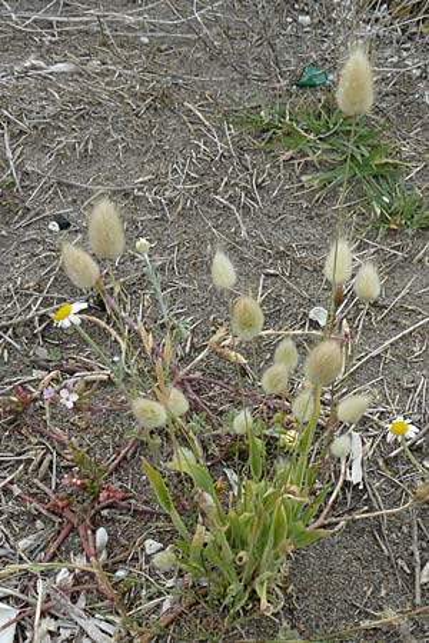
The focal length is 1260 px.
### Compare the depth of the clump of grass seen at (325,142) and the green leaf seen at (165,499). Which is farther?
clump of grass

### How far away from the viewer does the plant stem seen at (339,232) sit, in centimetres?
59.8

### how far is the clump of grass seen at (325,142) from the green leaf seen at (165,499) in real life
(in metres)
0.428

